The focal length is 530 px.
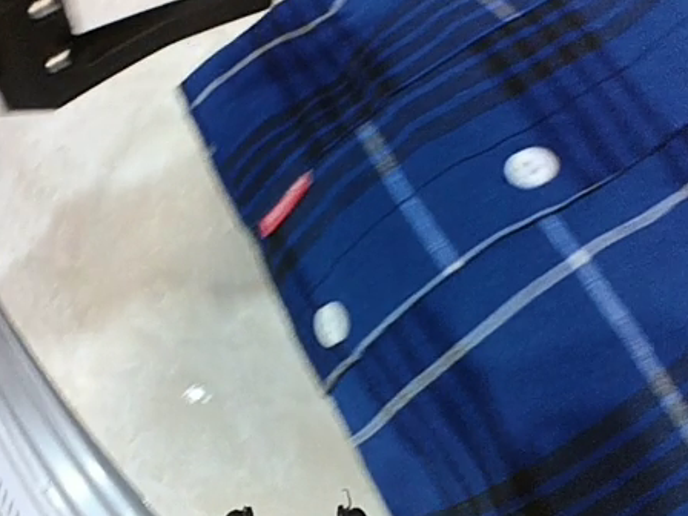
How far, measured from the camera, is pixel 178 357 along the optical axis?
0.843ft

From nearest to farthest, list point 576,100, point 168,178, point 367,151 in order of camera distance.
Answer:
point 576,100 → point 367,151 → point 168,178

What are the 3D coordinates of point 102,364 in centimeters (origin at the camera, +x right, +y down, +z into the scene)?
(-14.3, 6.4, 28.4)

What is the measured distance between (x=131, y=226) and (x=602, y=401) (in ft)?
0.86

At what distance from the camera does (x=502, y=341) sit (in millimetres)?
140

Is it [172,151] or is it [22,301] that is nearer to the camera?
[172,151]

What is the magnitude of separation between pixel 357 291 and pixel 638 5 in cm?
13.5

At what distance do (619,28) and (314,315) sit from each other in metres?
0.14

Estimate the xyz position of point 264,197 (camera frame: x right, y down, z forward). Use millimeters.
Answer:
(-29, -22, 191)

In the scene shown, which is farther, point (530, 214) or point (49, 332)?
point (49, 332)

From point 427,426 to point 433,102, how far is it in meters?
0.10

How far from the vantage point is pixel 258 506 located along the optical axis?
0.22 meters

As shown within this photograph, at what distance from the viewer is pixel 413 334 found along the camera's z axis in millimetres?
153

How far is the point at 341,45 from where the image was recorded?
0.19 metres

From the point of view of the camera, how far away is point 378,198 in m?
0.17

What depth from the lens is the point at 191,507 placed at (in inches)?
9.28

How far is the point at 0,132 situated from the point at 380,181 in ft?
1.41

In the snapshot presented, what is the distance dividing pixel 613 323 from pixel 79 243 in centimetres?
31.0

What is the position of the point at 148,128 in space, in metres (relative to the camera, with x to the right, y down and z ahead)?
(-0.121, -0.081, 0.303)

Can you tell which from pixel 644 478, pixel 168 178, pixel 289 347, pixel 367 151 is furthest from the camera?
pixel 168 178

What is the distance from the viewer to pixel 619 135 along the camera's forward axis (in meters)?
0.14

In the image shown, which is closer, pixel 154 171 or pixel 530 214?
pixel 530 214

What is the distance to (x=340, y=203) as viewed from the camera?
0.17 metres
